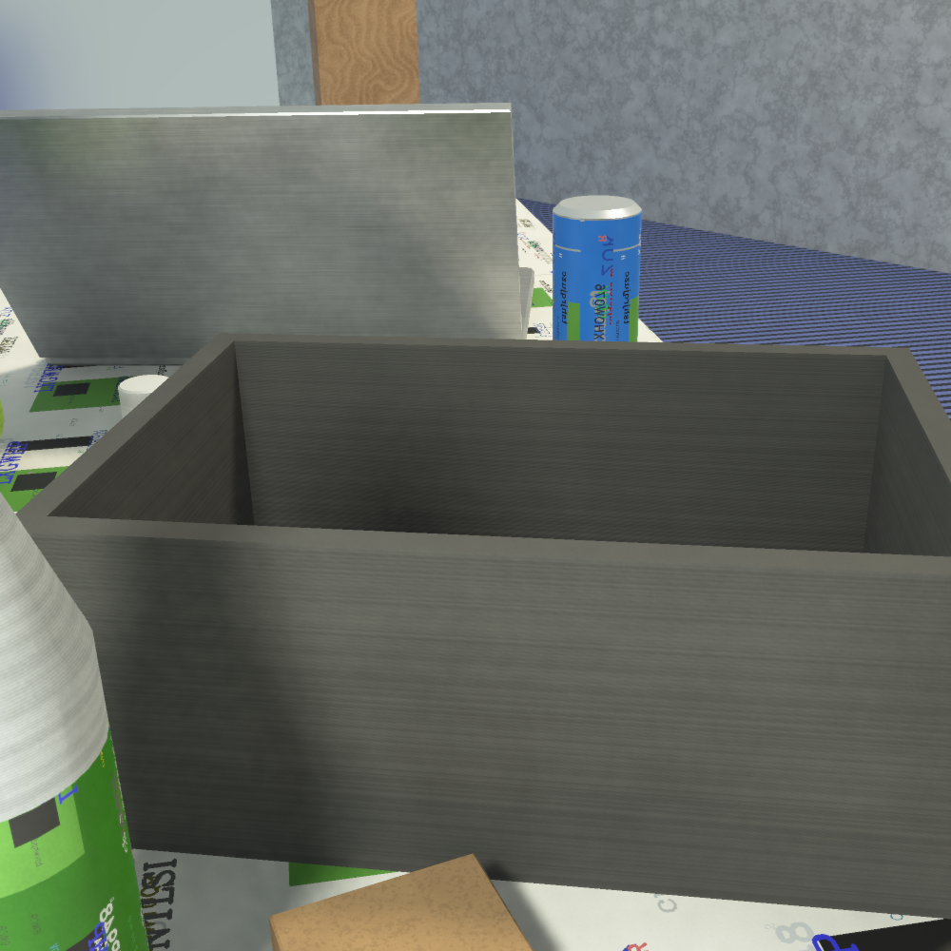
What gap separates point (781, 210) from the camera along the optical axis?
3945mm

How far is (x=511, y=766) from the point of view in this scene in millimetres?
375

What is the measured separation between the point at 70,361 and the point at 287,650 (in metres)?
0.586

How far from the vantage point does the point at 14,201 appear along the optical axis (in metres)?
0.757

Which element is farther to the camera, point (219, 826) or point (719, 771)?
point (219, 826)

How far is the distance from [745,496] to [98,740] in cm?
33.3

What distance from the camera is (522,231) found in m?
1.258

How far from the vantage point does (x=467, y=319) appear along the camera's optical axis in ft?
2.709

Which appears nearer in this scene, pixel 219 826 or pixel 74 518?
pixel 74 518

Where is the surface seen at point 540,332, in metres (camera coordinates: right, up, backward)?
(0.050, 0.111, -0.937)

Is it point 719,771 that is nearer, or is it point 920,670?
point 920,670

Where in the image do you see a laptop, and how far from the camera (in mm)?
(258, 226), 763 mm

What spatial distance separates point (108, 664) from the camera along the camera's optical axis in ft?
1.253

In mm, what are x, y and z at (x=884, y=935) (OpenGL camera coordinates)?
(125, -140, -369)

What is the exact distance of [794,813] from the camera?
36.7cm

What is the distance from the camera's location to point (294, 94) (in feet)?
18.472

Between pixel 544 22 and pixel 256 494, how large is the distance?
13.833 feet

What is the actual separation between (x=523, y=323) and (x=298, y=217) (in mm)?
224
